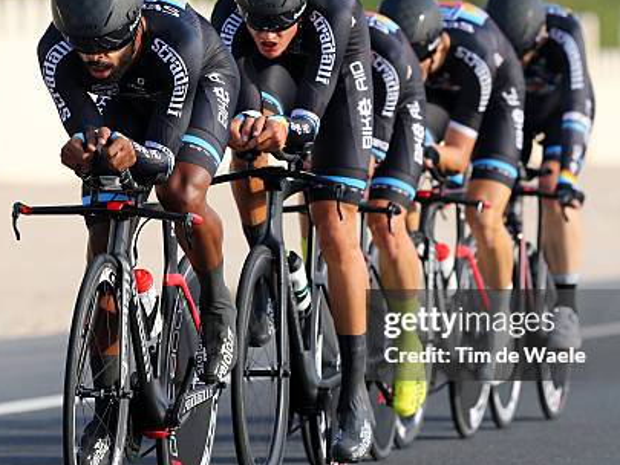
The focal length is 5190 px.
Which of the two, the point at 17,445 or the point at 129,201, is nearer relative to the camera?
the point at 129,201

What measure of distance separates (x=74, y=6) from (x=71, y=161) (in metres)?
0.51

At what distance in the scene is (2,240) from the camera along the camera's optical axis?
51.6m

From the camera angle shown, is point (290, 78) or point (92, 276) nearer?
point (92, 276)

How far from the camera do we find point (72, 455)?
16512mm

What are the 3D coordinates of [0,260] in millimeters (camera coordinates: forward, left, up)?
(47860, 2854, -261)

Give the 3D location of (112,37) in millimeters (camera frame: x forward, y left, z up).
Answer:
(17262, 657, 650)

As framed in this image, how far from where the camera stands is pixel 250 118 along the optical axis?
1873 centimetres

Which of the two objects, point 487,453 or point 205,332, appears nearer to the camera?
point 205,332

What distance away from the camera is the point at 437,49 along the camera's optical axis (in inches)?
950

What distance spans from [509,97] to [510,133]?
22 centimetres

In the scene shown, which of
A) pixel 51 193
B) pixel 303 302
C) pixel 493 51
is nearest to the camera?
pixel 303 302

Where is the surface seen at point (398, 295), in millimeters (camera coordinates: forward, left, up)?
(22362, -383, -274)

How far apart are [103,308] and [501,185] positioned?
792cm

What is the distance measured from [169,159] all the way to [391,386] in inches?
187

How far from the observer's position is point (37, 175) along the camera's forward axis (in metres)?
65.0

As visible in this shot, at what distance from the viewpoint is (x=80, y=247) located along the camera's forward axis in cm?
5139

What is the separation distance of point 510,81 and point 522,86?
7.3 inches

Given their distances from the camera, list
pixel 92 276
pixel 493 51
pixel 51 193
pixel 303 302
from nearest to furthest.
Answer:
pixel 92 276, pixel 303 302, pixel 493 51, pixel 51 193

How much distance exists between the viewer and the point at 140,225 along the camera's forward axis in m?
18.4

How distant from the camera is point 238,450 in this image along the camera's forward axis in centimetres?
1880

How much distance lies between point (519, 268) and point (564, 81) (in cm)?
156

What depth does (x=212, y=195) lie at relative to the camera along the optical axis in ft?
205
